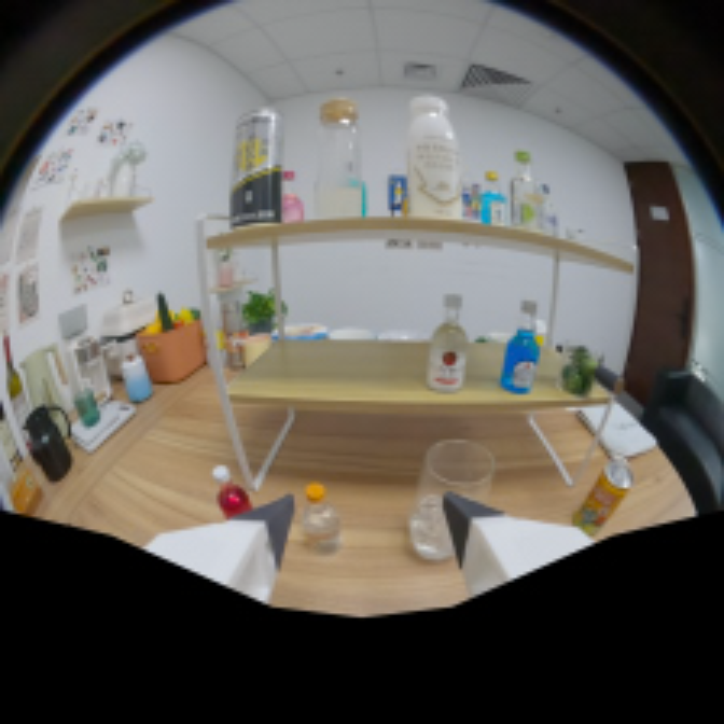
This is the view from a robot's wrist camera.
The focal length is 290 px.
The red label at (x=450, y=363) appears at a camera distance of 269 millimeters.
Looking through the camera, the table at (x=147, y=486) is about 316 millimeters away.
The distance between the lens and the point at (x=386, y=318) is 2108 millimeters.
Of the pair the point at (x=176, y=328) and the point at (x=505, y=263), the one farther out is the point at (x=505, y=263).
